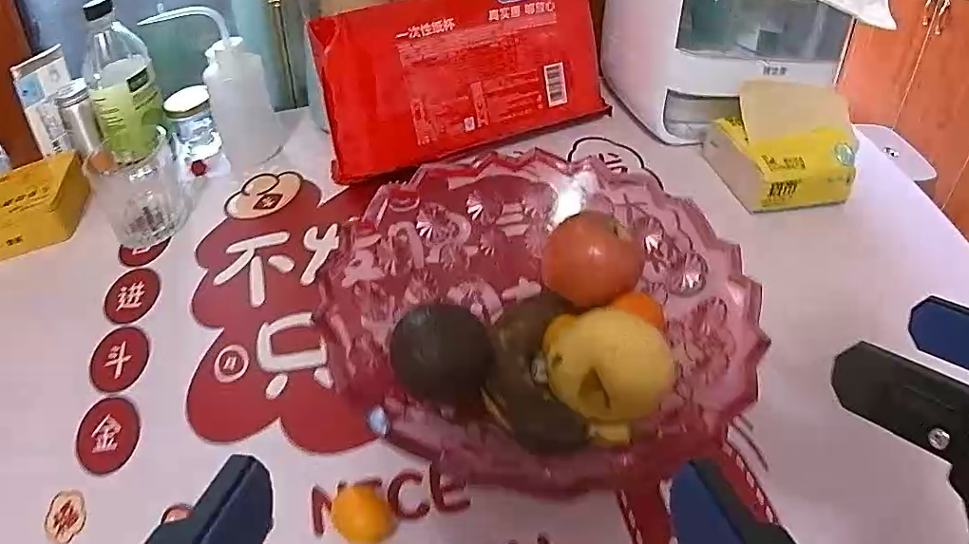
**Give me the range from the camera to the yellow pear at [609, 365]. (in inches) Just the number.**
12

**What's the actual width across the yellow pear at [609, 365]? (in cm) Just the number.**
7

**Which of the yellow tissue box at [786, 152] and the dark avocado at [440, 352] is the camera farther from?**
yellow tissue box

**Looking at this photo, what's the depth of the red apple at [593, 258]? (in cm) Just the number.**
37

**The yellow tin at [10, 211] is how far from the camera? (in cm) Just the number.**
45

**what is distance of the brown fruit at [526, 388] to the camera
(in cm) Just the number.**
33

